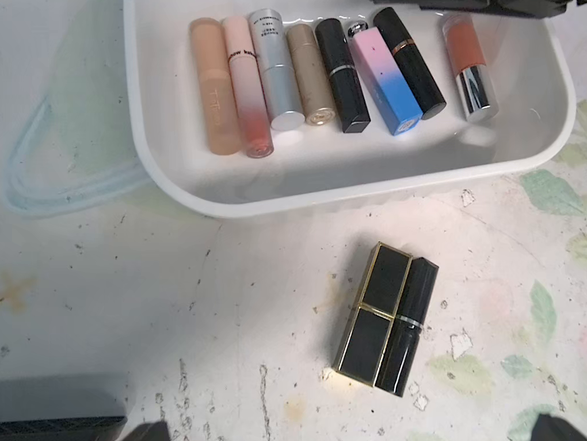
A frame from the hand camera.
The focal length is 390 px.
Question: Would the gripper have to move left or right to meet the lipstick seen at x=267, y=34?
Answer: left

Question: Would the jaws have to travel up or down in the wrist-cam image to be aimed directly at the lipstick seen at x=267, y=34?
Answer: up

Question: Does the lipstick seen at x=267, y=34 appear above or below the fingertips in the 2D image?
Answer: above

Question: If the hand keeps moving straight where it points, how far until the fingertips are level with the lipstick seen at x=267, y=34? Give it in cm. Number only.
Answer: 21.7

